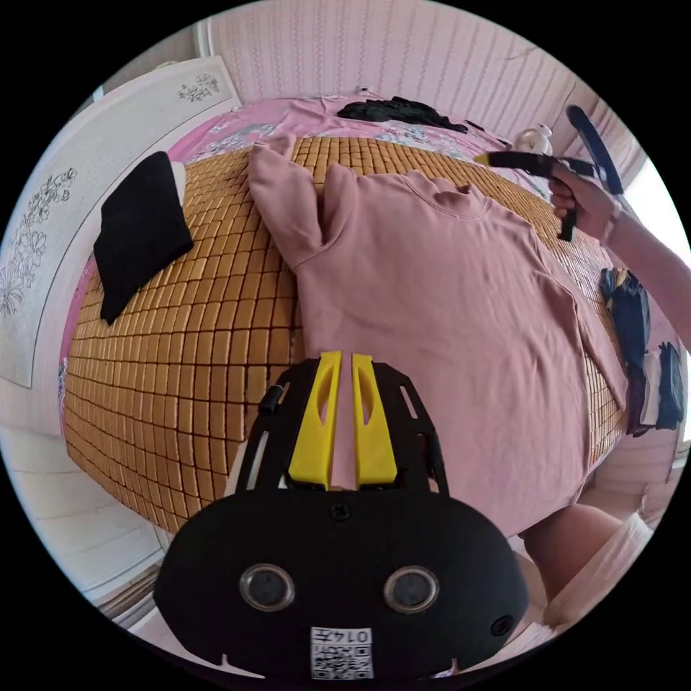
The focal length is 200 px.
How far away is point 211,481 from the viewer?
0.718 ft

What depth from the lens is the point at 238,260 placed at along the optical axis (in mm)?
302

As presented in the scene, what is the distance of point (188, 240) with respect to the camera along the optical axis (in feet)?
0.958

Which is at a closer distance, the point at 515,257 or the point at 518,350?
the point at 518,350

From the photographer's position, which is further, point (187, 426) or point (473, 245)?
point (473, 245)

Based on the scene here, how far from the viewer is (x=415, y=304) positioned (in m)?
0.288

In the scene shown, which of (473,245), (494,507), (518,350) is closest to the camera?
(494,507)

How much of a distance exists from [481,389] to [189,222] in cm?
68.1

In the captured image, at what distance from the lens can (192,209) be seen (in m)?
0.343

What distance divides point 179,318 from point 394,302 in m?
0.353

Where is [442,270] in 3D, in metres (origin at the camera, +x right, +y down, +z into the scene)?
(0.164, -0.142, 0.310)

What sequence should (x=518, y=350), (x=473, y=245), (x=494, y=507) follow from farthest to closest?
(x=473, y=245)
(x=518, y=350)
(x=494, y=507)

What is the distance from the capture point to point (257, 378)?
25.4cm

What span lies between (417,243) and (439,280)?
0.083 metres

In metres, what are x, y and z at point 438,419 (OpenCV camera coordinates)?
(0.124, 0.091, 0.251)

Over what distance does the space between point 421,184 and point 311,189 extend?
25.7cm

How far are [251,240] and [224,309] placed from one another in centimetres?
14.6

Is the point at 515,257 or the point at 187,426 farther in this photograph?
the point at 515,257

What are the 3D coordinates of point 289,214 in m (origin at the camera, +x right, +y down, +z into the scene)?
(-0.096, -0.229, 0.284)

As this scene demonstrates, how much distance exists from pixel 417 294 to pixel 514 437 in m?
0.284

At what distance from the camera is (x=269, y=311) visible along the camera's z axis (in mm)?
278

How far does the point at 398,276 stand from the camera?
0.299 metres

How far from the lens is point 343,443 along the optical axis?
0.237 metres
